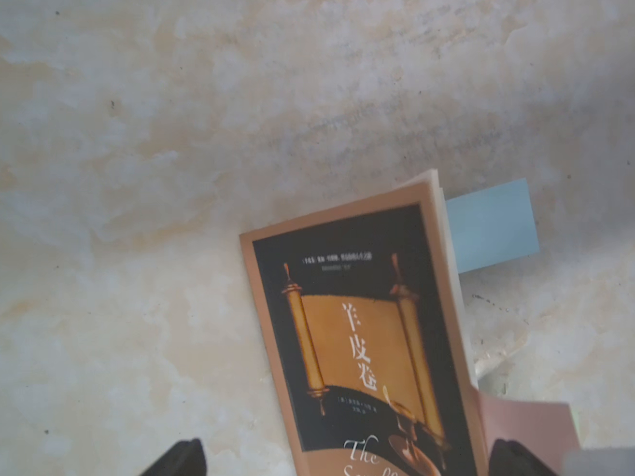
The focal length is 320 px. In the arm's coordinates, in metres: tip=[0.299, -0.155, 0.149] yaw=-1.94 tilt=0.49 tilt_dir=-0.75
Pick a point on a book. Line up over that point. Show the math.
Book: pixel (353, 276)
Where the gripper would land: (299, 342)
Offset right in the image ~ 0.024 m
Offset up in the image ~ 0.041 m
Image right, in the arm's axes = (cos(yaw), sin(yaw)) = (cos(-1.94), sin(-1.94)) = (-0.361, -0.933)
Image up, in the arm's axes = (-sin(yaw), cos(yaw)) = (0.933, -0.361)
Move = offset right * image right + offset up * image up = 0.024 * (-0.361, -0.933) + 0.041 * (0.933, -0.361) = (0.030, -0.037) m
Goal = tip + move = (0.299, -0.155) + (0.030, -0.037) = (0.329, -0.192) m
Distance to move = sqrt(0.030**2 + (-0.037)**2) = 0.048 m
Lined up before moving (within 0.02 m)? 0.048 >= 0.02, so no
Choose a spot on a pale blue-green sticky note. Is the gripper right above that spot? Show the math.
Pale blue-green sticky note: pixel (492, 221)
Where the gripper would land: (299, 342)
Offset right in the image ~ 0.149 m
Offset up in the image ~ 0.075 m
Image right, in the arm's axes = (cos(yaw), sin(yaw)) = (cos(-1.94), sin(-1.94)) = (-0.361, -0.933)
Image up, in the arm's axes = (-sin(yaw), cos(yaw)) = (0.933, -0.361)
Move = offset right * image right + offset up * image up = 0.149 * (-0.361, -0.933) + 0.075 * (0.933, -0.361) = (0.016, -0.166) m
Goal = tip + move = (0.299, -0.155) + (0.016, -0.166) = (0.315, -0.321) m
Distance to move = sqrt(0.016**2 + (-0.166)**2) = 0.167 m
Lined up (within 0.02 m)? 0.167 >= 0.02, so no
